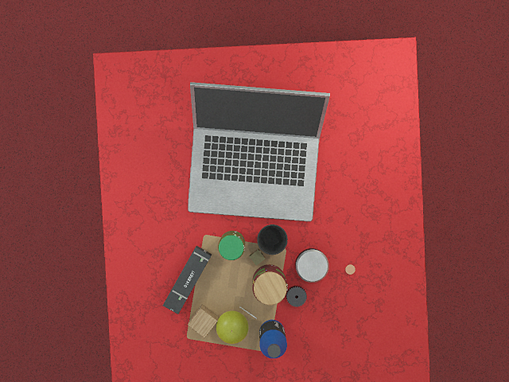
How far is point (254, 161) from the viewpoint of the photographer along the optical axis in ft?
5.872

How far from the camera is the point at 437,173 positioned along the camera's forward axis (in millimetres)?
2484

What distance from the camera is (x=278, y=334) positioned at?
1680 mm

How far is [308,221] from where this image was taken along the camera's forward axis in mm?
1797

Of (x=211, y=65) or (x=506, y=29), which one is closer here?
(x=211, y=65)

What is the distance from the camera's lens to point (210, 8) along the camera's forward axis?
8.078ft

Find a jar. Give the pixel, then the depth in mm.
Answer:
(231, 245), 1700 mm

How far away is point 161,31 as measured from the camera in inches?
97.04

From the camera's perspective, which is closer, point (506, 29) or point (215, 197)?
point (215, 197)

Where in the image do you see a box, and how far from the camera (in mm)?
(187, 279), 1776 mm

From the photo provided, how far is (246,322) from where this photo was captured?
69.55 inches

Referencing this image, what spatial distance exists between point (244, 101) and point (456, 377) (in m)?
1.443

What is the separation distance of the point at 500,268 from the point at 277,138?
116.2 centimetres

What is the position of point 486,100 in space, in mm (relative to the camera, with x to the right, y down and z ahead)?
(825, -321, 2475)

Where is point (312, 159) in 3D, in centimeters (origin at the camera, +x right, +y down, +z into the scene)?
(15.0, -8.1, 179.0)

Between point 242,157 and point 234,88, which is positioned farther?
point 242,157

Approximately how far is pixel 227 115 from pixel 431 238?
1.103 metres

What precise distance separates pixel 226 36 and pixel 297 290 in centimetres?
107.1

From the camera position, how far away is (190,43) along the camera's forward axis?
2.466 m
